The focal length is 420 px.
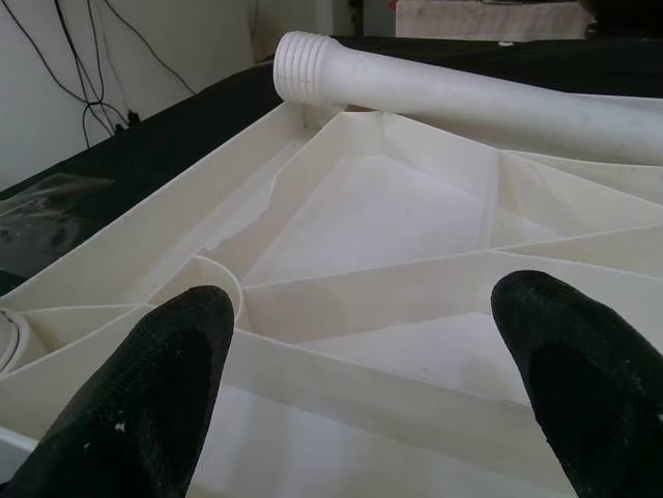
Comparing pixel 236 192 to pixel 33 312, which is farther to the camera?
pixel 236 192

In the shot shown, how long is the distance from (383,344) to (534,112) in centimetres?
15.6

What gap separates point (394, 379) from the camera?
12.1 cm

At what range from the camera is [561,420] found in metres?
0.075

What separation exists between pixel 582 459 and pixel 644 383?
0.019 m

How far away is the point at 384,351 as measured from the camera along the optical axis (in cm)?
15.5

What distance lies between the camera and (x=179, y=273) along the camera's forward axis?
14.8 cm

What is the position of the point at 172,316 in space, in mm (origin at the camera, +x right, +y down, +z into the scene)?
(-30, 12, 76)

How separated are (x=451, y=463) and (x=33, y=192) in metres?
0.342

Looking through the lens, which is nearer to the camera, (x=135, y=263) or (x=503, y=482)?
(x=503, y=482)

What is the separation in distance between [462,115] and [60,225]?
0.263 meters

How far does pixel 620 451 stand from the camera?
63mm

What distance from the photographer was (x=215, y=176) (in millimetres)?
239

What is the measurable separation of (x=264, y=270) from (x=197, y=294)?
0.333 feet

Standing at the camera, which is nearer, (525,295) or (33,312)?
(525,295)

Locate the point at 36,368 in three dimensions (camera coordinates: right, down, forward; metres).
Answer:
(-0.088, 0.035, 0.121)

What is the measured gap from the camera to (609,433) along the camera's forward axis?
0.064 metres

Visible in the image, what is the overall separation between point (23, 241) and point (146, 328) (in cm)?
24.0

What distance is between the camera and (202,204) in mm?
232

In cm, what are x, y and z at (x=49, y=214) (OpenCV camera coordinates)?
(-19.9, -2.5, 28.4)

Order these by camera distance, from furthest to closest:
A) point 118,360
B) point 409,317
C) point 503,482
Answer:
point 409,317, point 503,482, point 118,360

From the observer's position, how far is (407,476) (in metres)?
0.122

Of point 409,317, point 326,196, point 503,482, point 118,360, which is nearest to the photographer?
point 118,360
